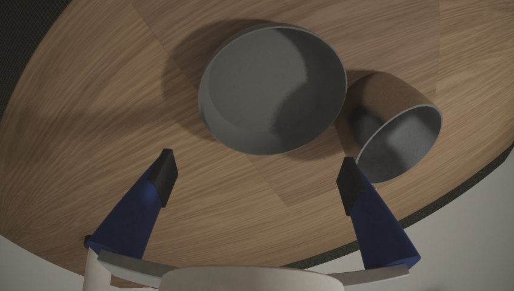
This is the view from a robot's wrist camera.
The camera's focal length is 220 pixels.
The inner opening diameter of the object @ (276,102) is 4.5 inches.
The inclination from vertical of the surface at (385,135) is 10 degrees.
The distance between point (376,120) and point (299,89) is 2.8 inches.
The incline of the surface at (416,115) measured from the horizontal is 84 degrees.
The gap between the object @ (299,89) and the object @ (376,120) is 0.5 inches.
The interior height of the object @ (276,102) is 1.0 inches.
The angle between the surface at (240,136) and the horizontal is 72 degrees.
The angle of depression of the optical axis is 45 degrees.
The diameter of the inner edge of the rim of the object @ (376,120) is 4.0 inches.
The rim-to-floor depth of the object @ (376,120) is 2.4 inches.
